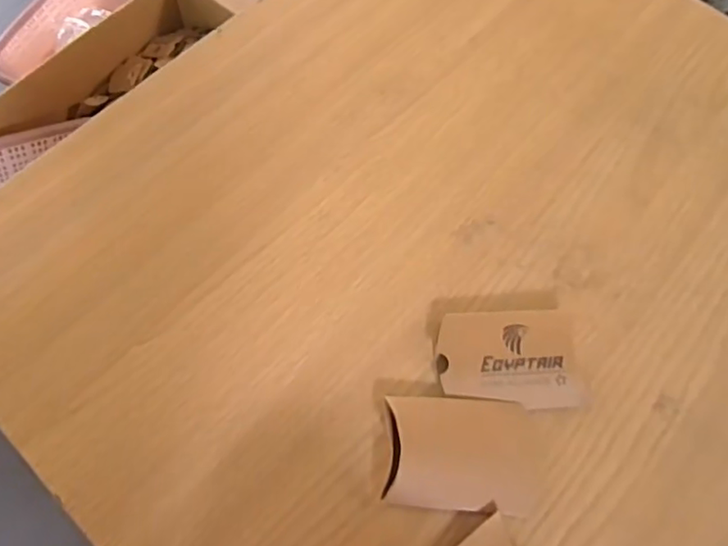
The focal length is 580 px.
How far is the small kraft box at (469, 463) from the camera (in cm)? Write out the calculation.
Endpoints: (391, 456), (538, 456)
Real size ~ 8.3 cm
Size in the image = 538 - 391 = 147 px
Distance = focal length * real size / size in the image = 580 * 8.3 / 147 = 32.7 cm
